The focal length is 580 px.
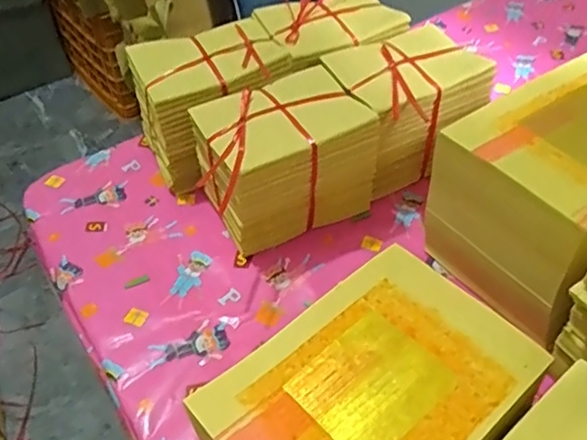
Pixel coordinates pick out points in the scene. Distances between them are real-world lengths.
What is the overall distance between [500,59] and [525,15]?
0.137m

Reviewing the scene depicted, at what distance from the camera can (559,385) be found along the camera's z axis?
1.296 ft

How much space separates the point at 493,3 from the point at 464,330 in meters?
0.717

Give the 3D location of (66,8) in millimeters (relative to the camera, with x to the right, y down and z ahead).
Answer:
(-713, -665, 1829)

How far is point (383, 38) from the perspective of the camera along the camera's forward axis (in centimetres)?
68.2

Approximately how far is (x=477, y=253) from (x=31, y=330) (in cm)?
125.0

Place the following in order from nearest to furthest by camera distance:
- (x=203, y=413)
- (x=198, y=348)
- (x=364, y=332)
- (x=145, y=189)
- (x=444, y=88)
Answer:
1. (x=203, y=413)
2. (x=364, y=332)
3. (x=198, y=348)
4. (x=444, y=88)
5. (x=145, y=189)

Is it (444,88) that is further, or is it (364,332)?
(444,88)

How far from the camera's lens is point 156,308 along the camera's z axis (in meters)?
0.586

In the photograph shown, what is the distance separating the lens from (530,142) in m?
0.510

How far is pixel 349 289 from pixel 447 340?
0.089 m

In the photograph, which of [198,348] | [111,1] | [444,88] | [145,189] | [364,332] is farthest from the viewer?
[111,1]

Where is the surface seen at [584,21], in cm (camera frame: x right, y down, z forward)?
(46.5, -31.8, 93.1)

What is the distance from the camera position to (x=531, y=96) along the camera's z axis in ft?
1.805

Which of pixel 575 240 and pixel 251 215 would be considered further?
pixel 251 215

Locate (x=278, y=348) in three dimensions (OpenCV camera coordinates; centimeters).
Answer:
(-1.2, 10.0, 45.6)

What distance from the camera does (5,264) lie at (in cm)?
162.3

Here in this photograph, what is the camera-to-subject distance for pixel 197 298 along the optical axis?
0.592 meters

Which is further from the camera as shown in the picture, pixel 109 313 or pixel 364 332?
pixel 109 313

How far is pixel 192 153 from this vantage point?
650 mm

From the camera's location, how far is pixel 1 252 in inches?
64.63

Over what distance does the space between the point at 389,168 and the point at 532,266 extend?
20.7 cm

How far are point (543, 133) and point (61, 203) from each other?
0.529m
